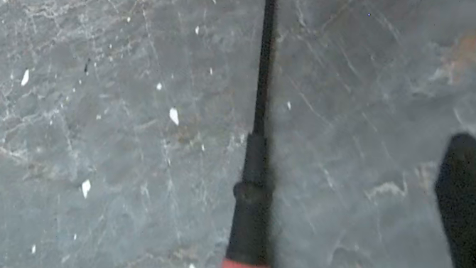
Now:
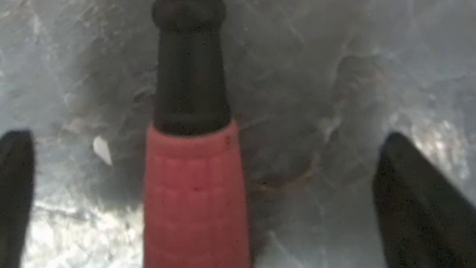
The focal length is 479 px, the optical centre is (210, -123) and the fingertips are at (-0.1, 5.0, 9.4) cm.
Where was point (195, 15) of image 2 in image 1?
[255, 196]
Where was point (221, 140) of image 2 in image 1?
out of view
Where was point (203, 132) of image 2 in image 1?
[250, 264]
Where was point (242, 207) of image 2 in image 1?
out of view
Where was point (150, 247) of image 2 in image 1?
out of view
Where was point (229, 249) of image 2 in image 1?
out of view
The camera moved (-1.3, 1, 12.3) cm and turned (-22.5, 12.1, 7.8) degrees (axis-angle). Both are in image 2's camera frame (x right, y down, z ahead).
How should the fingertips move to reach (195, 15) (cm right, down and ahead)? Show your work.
Match in image 1: (255, 196)
Lens distortion: small, but non-square pixels can throw off triangulation
Estimated depth ≈ 10.1 cm
Right of the camera ≈ -0.3 cm
Down from the camera ≈ 2.7 cm
Offset = (right, down, depth) - fingertips = (-0.3, 2.7, 10.1) - (-0.1, 5.0, 9.4) = (-0.2, -2.3, 0.7) cm
Would closing now pinch that exact spot? no
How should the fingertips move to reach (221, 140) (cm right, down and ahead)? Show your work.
Match in image 1: out of view, so can't triangulate
Estimated depth ≈ 9.4 cm
Right of the camera ≈ 0.2 cm
Down from the camera ≈ 4.8 cm
Offset = (right, down, depth) - fingertips = (0.2, 4.8, 9.4) - (-0.1, 5.0, 9.4) = (0.3, -0.2, 0.0) cm
Would closing now pinch that exact spot? yes
